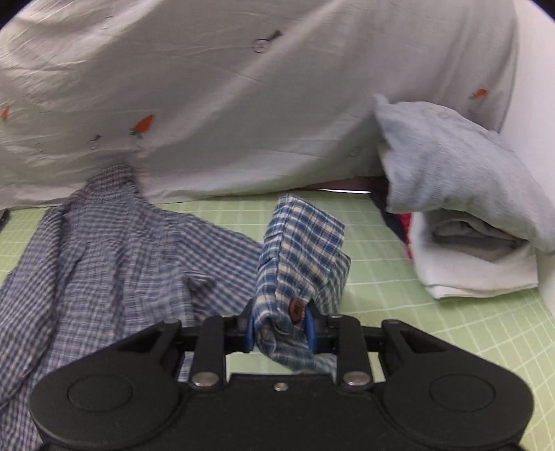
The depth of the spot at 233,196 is 50.7 centimeters.
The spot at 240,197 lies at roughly 50.5 centimeters from the camera.
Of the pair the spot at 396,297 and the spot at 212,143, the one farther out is the spot at 212,143.
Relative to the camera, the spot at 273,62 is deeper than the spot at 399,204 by 7.8 centimeters.
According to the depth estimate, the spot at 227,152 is 45.1 centimeters from the camera.
